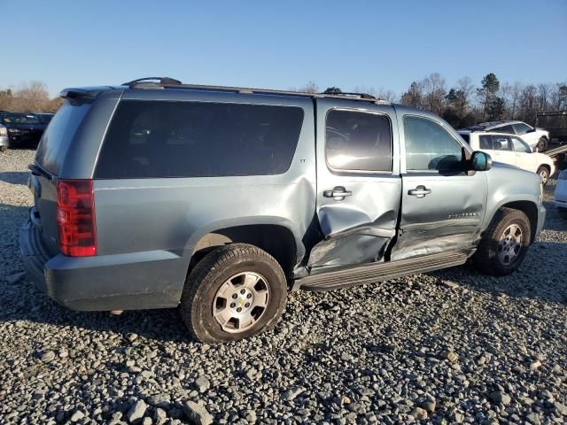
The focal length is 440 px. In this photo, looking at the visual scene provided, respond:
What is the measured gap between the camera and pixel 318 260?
3.79m

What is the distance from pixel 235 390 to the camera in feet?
9.44

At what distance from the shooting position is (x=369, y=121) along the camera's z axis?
406cm

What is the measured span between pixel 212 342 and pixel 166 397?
691 millimetres

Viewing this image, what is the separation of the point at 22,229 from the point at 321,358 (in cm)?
278

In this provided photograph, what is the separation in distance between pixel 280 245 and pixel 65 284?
1650mm

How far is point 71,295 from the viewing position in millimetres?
2916

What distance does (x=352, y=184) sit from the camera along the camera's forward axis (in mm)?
3771

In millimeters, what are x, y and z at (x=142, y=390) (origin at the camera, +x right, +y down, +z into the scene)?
(-906, 1144, 2818)

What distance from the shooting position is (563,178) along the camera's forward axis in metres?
9.29

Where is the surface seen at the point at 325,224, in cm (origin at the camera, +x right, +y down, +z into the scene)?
(35, 10, 364)

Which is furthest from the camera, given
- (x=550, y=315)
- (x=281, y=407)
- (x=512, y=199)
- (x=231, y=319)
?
(x=512, y=199)

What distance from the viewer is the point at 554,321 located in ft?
13.3

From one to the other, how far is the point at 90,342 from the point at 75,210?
118 centimetres

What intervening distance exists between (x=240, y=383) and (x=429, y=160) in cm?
282

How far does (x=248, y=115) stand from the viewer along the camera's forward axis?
3445mm

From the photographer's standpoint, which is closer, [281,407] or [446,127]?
[281,407]

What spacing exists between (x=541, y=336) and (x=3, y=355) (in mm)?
4266

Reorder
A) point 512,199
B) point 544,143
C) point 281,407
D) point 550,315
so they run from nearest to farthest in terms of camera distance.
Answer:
point 281,407
point 550,315
point 512,199
point 544,143

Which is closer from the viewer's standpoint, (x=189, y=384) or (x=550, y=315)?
(x=189, y=384)

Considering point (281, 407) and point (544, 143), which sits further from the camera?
point (544, 143)

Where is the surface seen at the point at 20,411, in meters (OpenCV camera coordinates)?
(-1.54, 1.17, 2.58)

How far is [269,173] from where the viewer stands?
3416mm
